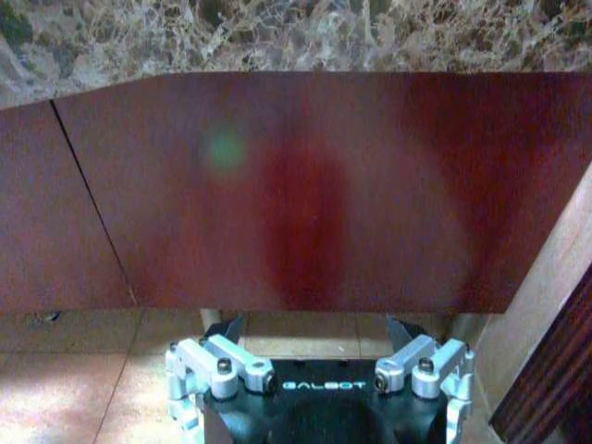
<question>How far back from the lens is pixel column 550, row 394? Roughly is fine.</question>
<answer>0.54 m</answer>
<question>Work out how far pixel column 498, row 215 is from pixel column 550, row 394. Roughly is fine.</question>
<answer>0.27 m</answer>
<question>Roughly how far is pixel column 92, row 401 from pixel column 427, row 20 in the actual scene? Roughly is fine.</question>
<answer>0.89 m</answer>
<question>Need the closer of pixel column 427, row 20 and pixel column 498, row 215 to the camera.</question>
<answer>Pixel column 427, row 20</answer>
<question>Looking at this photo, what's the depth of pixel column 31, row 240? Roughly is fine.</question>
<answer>0.53 m</answer>
